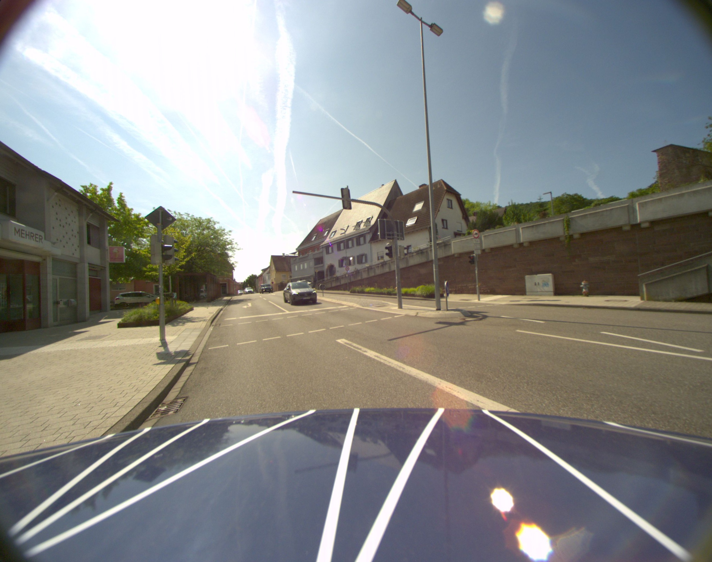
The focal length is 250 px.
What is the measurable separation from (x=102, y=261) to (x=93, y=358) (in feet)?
39.0

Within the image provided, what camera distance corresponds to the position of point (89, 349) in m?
6.93

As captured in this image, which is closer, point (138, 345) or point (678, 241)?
point (138, 345)

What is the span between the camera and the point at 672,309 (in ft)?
29.9

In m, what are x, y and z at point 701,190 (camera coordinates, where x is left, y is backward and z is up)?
(-14.57, -10.57, 3.95)

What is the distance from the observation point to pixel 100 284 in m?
12.6

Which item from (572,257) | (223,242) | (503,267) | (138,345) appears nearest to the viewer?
(138,345)

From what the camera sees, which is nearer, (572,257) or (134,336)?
(134,336)

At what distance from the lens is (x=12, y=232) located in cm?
724

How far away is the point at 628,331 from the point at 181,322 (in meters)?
15.8

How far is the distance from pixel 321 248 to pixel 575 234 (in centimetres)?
4141

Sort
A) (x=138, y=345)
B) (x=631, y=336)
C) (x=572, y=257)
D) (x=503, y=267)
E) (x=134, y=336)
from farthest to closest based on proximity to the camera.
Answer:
(x=503, y=267), (x=572, y=257), (x=134, y=336), (x=138, y=345), (x=631, y=336)

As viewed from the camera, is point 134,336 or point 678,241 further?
point 678,241

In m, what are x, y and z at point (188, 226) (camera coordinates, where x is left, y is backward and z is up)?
(18.42, -27.23, 6.25)

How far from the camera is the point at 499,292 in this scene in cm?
1797

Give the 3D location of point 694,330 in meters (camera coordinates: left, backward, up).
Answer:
(-8.31, -6.17, -1.15)

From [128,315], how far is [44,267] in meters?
5.98

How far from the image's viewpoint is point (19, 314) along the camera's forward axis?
8812 millimetres

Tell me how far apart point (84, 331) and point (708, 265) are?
23237mm

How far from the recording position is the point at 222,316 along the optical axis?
14353mm

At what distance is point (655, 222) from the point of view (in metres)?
11.8

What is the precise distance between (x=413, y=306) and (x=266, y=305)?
1161 cm

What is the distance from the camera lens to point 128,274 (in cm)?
1945
